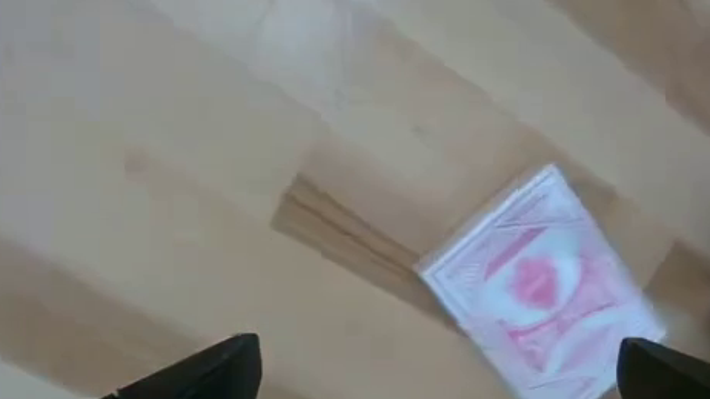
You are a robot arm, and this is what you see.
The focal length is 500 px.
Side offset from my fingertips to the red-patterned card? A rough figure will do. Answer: 4 cm right
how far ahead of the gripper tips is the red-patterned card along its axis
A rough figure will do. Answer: 8 cm
